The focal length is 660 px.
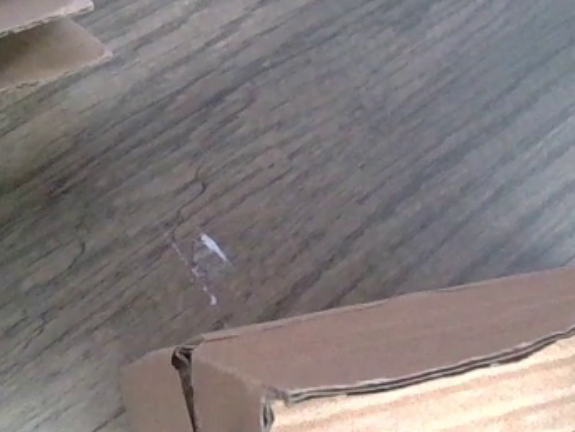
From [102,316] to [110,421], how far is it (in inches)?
1.25

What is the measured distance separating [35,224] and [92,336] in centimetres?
3.9

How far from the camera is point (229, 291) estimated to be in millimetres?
214

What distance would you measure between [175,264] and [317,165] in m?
0.064

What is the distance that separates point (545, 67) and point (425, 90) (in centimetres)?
6.3

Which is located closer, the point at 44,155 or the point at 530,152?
the point at 44,155

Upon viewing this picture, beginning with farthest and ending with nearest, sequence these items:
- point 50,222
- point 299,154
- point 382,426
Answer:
point 299,154 > point 50,222 > point 382,426

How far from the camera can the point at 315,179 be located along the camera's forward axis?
0.236 metres

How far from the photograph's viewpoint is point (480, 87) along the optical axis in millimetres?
273

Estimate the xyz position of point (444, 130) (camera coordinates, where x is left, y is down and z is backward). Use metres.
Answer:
(-0.061, -0.033, -0.261)

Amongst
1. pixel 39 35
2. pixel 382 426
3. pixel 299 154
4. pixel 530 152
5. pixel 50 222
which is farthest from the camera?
pixel 530 152

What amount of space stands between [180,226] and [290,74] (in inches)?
2.84

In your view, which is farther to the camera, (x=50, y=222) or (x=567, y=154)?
(x=567, y=154)

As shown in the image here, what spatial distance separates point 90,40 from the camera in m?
0.179

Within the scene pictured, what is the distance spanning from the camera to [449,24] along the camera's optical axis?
27.5 cm

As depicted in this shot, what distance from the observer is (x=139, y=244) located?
0.679 ft

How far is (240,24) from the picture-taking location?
0.788ft

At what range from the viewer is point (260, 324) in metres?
0.214

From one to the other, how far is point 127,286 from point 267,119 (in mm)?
78

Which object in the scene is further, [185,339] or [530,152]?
[530,152]

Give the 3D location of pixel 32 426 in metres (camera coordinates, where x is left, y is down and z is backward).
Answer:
(0.074, 0.061, -0.183)

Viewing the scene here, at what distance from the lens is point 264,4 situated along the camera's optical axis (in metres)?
0.246

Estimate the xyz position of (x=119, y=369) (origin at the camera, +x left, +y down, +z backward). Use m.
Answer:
(0.052, 0.047, -0.195)
